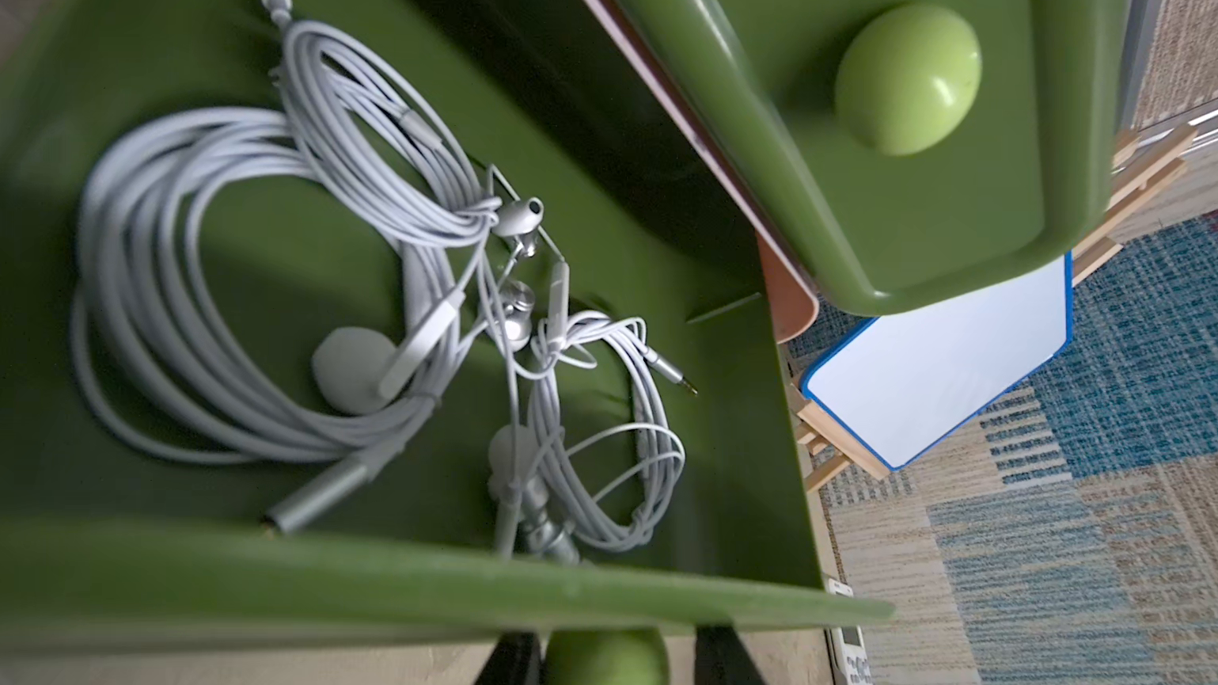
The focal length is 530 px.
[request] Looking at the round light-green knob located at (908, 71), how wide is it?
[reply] 2.3 centimeters.
